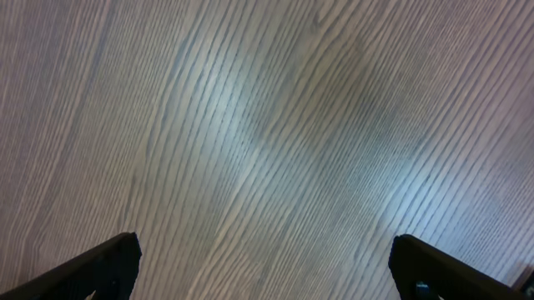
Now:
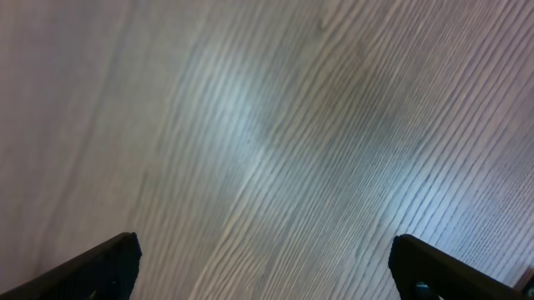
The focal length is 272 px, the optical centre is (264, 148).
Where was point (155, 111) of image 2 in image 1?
[143, 111]
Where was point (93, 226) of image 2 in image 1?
[80, 232]
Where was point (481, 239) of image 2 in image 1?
[481, 239]
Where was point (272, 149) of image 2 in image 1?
[267, 150]
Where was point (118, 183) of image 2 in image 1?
[105, 188]
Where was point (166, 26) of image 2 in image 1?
[152, 20]
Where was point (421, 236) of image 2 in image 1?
[421, 236]
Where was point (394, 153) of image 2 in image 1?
[393, 153]
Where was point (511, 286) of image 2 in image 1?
[510, 285]
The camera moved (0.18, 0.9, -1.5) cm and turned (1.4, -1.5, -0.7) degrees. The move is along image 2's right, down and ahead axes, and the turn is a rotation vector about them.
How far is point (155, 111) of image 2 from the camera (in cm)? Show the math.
In image 1: (143, 111)
Lens distortion: small
With the camera's turn undone = (143, 111) rotated by (-1.4, 1.5, 0.7) degrees = (152, 117)
Parallax in y = 117 - 111 = 6 px, too small to triangulate
Depth ≈ 33.0 cm
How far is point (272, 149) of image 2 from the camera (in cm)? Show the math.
In image 1: (267, 150)
Lens distortion: small
With the camera's turn undone = (267, 150) rotated by (-1.4, 1.5, 0.7) degrees = (274, 157)
Parallax in y = 157 - 149 = 8 px, too small to triangulate
Depth ≈ 32.8 cm
